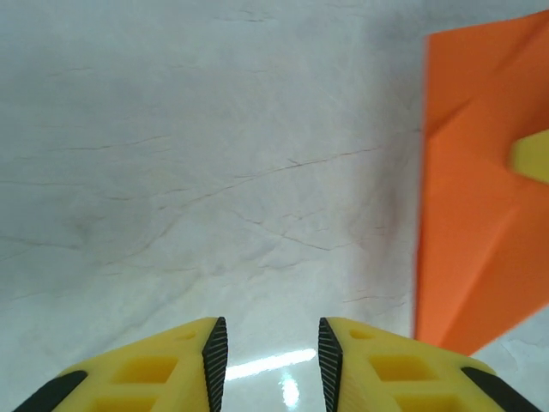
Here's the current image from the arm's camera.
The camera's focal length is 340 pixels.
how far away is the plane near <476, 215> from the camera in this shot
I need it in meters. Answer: Around 0.162 meters.
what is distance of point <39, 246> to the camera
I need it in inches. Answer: I'd estimate 5.4 inches.
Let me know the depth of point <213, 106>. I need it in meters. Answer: 0.168 meters from the camera.
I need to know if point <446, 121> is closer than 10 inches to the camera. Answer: Yes.
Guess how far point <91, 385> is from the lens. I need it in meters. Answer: Approximately 0.058 meters.
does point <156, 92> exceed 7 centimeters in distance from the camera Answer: Yes.
